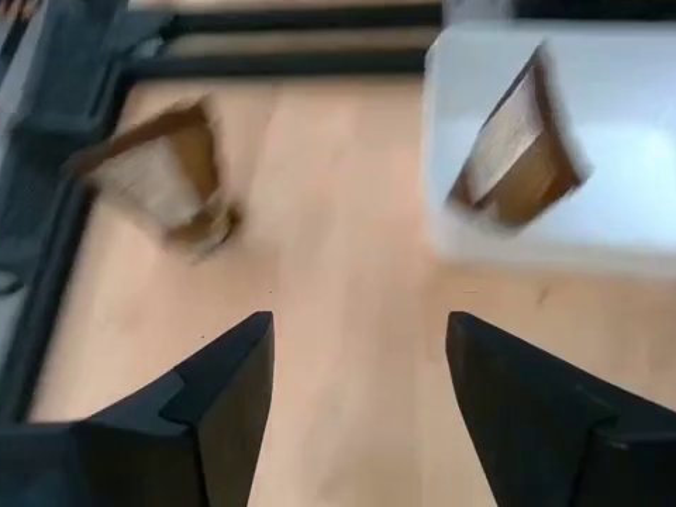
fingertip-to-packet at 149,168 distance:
19 centimetres.
